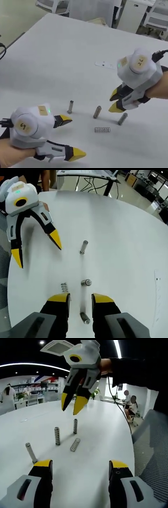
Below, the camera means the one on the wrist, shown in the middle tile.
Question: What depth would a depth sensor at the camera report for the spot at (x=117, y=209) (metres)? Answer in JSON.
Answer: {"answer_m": 0.391}

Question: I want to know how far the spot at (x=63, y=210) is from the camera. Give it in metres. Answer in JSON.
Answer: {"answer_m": 0.315}

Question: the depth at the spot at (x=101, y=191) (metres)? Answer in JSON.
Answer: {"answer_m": 1.836}

